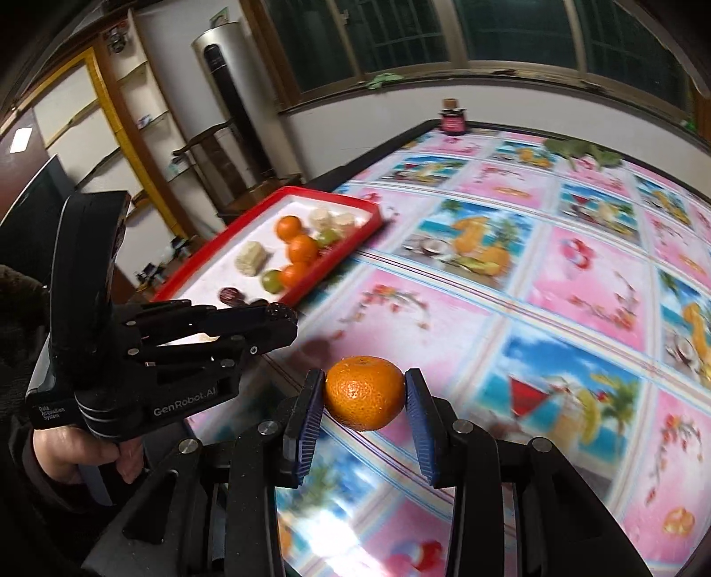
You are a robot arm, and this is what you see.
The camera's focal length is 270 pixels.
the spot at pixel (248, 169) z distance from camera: 64.4 inches
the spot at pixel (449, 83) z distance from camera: 37.6 inches
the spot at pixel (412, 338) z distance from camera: 8.3 inches
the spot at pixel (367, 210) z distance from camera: 12.8 inches
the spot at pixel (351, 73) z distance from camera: 50.3 inches
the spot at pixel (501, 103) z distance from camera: 34.8 inches
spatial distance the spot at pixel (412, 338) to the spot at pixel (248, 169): 75.9 inches
